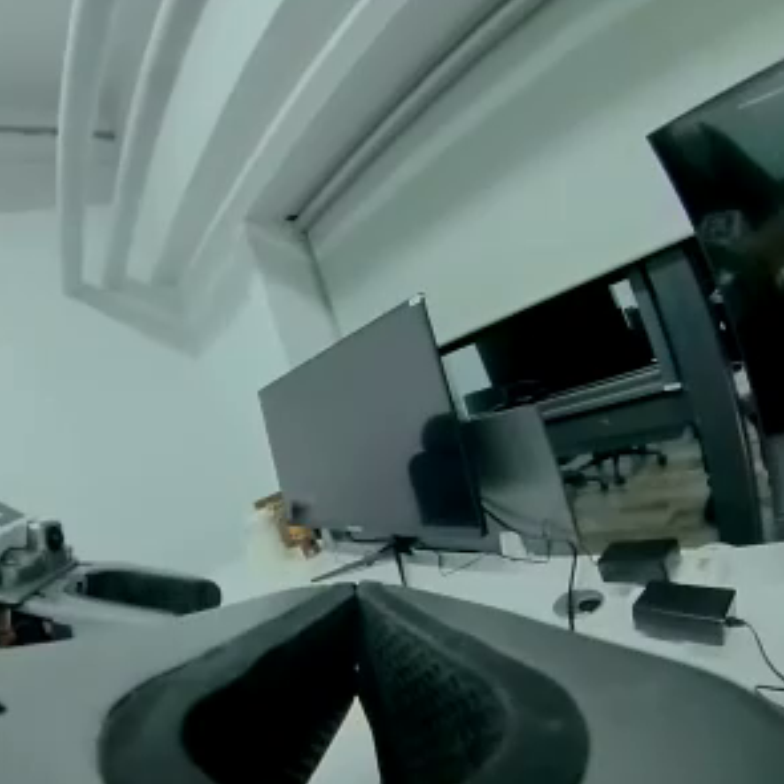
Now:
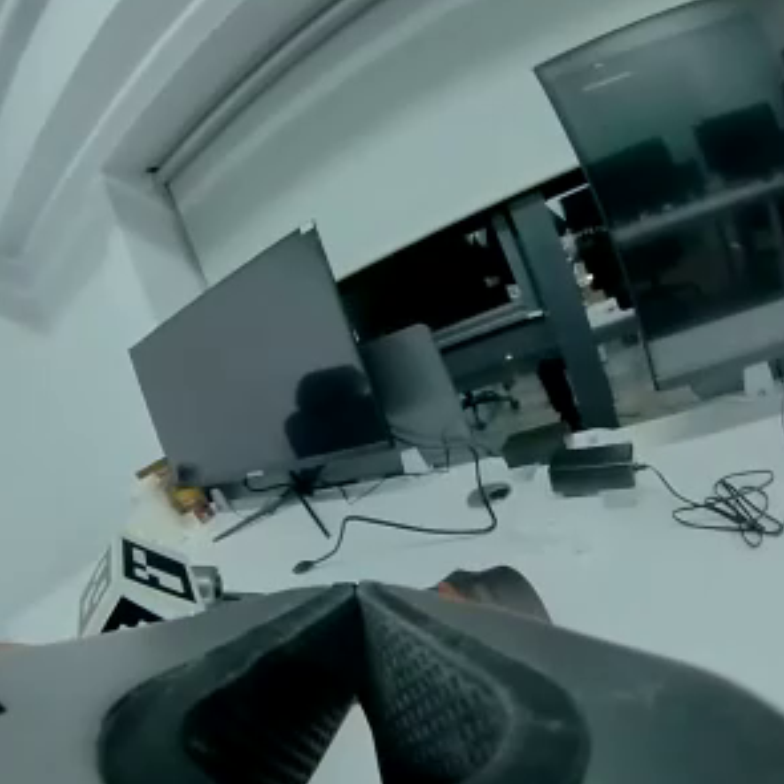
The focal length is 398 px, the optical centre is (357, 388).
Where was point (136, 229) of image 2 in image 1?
[275, 275]
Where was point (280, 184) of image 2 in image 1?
[409, 235]
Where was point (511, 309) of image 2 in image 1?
[649, 377]
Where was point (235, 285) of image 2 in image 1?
[349, 348]
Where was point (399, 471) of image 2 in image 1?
[498, 552]
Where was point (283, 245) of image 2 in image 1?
[393, 315]
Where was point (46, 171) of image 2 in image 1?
[198, 215]
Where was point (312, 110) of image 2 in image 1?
[438, 160]
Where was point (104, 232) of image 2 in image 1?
[246, 276]
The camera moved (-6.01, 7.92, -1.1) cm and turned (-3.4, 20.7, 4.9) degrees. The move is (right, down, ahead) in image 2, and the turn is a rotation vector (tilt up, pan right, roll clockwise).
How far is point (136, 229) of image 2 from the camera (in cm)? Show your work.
In image 1: (275, 275)
Lens distortion: too large to triangulate
Depth ≈ 106.7 cm
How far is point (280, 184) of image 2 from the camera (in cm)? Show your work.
In image 1: (409, 235)
Lens distortion: too large to triangulate
Depth ≈ 97.7 cm
